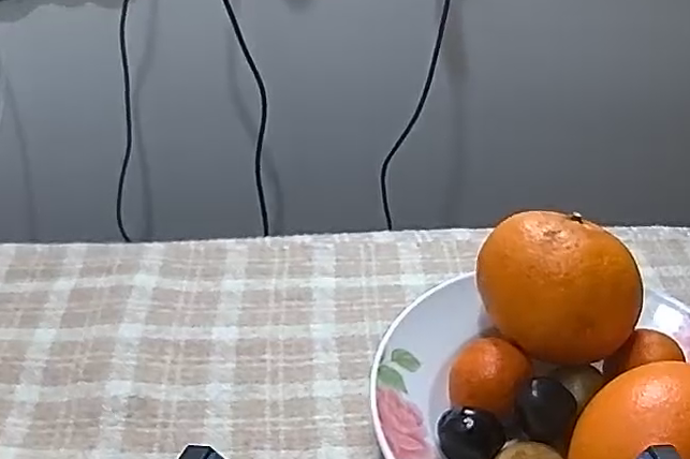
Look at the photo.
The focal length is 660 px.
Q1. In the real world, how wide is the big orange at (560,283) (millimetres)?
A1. 72 mm

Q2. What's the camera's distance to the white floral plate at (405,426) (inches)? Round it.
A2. 10 in

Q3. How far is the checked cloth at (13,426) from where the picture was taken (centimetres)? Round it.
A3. 25 cm

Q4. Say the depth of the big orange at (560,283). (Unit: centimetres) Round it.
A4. 25 cm

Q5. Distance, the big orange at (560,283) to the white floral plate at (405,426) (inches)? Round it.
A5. 3 in

